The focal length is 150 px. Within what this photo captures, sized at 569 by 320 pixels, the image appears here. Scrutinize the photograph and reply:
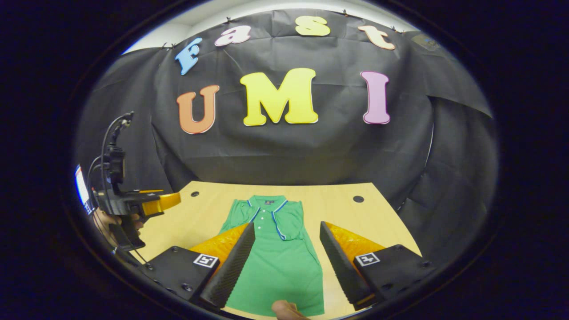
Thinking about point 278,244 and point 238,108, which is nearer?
point 278,244

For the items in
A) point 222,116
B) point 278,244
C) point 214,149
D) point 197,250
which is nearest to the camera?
point 197,250

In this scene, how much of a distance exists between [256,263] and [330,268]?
21.1cm

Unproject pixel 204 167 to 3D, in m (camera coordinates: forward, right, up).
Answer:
(0.767, -0.483, -0.021)

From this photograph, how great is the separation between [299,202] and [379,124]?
0.588 m

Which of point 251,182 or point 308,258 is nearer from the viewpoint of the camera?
point 308,258

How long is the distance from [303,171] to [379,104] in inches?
22.12

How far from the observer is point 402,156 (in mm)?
617

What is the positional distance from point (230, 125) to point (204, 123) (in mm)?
164

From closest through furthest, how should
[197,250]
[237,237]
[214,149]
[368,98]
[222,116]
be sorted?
[197,250] → [237,237] → [368,98] → [222,116] → [214,149]

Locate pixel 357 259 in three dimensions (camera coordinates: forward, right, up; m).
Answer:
(0.063, 0.046, -0.069)

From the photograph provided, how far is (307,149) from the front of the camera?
67.7 centimetres

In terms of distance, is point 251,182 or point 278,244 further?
point 251,182

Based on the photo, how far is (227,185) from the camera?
0.776 m

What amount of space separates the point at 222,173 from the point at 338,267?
0.815m

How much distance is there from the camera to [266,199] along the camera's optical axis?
0.650 metres

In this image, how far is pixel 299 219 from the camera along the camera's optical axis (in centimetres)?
49.9

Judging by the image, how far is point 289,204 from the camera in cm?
60.9

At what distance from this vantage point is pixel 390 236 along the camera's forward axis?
34.3cm

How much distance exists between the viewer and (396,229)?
0.365 meters

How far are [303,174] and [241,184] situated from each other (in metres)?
0.360

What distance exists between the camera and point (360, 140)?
0.626 metres

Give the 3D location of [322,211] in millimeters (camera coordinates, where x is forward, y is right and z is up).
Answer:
(544, 153, -220)
